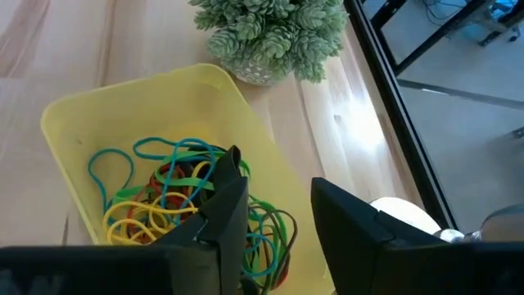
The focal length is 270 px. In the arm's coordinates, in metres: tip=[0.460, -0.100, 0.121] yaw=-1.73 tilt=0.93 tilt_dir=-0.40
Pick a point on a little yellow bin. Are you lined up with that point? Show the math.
Little yellow bin: at (173, 106)
Going straight down, the gripper lands at: (222, 246)
Error right in the picture ≈ -0.057 m
Error up in the picture ≈ 0.104 m
Picture right, in the arm's axes = (cos(yaw), sin(yaw)) = (cos(-1.73), sin(-1.73)) = (-0.159, -0.987)
Picture up, in the arm's axes = (-sin(yaw), cos(yaw)) = (0.987, -0.159)
Move = error right · picture right + error up · picture up = -0.057 · (-0.159, -0.987) + 0.104 · (0.987, -0.159) = (0.112, 0.040) m
Target = tip + move = (0.460, -0.100) + (0.112, 0.040) = (0.572, -0.060) m
Length of the move = √(0.112² + 0.040²) = 0.119 m
Lined up (within 0.02 m)? 0.119 ≥ 0.02, so no
